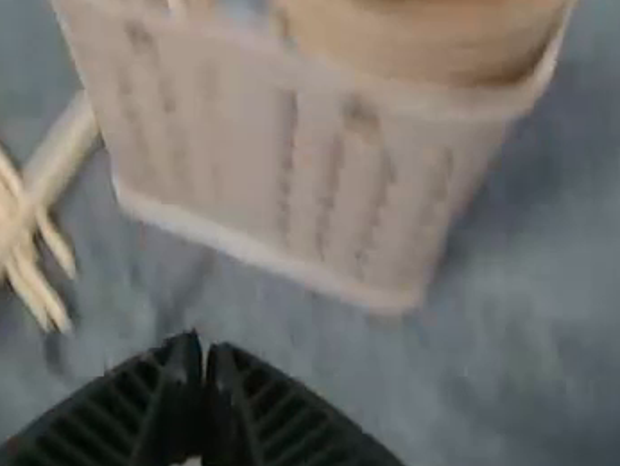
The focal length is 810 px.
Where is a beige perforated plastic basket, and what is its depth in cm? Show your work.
Location: (325, 172)
Opposite edges: (58, 14), (484, 168)
Apparent size = sqrt((484 - 58)^2 + (168 - 14)^2) = 453 px
Real size: about 13.4 cm
Distance from the camera = focal length * real size / apparent size = 810 * 13.4 / 453 = 24.0 cm
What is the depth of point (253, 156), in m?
0.273
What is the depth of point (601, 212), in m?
0.352
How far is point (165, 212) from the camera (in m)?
0.349
